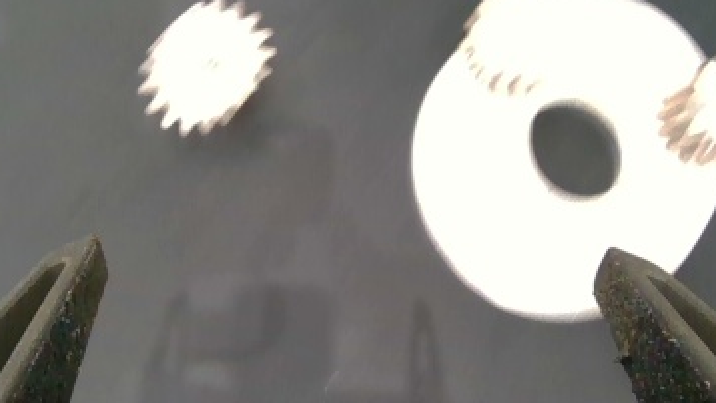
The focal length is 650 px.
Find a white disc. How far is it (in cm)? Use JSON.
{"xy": [525, 234], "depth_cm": 28.1}
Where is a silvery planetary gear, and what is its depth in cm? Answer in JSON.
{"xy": [206, 70], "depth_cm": 25.6}
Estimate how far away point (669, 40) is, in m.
0.288
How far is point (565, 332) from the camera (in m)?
0.288
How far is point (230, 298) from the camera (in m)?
0.277
